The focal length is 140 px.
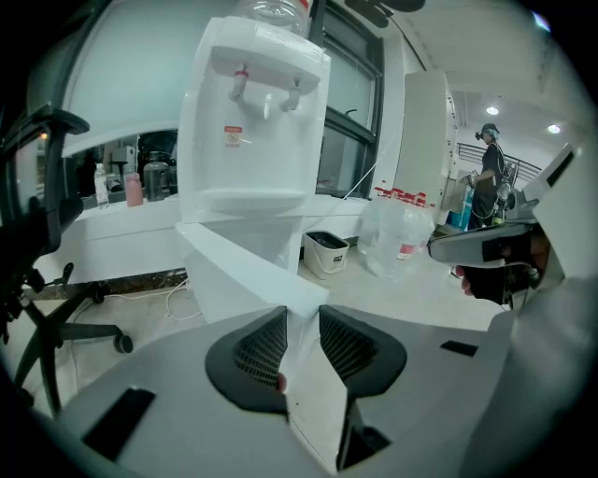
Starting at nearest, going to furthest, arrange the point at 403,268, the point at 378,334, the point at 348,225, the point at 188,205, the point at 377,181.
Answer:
1. the point at 378,334
2. the point at 188,205
3. the point at 403,268
4. the point at 348,225
5. the point at 377,181

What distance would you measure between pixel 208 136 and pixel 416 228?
914mm

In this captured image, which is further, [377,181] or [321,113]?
[377,181]

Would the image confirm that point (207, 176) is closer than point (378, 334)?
No

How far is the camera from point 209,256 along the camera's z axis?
144 millimetres

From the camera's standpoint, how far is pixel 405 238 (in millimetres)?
649

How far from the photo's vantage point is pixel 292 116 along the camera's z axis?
0.845ft

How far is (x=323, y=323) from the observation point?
3.91 inches

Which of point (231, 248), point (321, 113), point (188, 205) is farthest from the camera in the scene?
point (321, 113)

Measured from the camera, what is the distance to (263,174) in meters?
0.284

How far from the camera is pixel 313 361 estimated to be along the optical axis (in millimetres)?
361

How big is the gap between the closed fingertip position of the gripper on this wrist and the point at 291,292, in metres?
0.021

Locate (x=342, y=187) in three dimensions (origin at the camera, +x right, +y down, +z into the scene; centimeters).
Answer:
(47.2, -59.2, 149.5)

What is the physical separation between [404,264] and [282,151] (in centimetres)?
84.9

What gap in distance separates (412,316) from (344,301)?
351 millimetres

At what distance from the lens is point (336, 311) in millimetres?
95

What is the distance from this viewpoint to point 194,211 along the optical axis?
219 mm

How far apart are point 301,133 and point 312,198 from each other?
0.161 metres

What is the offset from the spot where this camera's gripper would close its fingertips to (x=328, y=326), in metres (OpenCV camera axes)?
(0.013, 0.012, -0.015)

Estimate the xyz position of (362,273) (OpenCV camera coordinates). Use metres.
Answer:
(0.372, 0.203, 0.799)

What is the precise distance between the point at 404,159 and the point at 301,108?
1.267m

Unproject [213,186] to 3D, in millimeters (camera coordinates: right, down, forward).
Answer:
(-169, -104, 240)

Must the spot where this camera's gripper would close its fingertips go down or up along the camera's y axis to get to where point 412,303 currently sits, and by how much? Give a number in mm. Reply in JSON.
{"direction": "down", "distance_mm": 283}

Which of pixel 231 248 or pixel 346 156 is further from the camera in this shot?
pixel 346 156

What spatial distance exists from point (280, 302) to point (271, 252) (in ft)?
1.206

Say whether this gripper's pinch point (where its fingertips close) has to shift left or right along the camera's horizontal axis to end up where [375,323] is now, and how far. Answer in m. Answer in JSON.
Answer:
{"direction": "right", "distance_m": 0.037}

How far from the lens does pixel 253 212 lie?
275mm
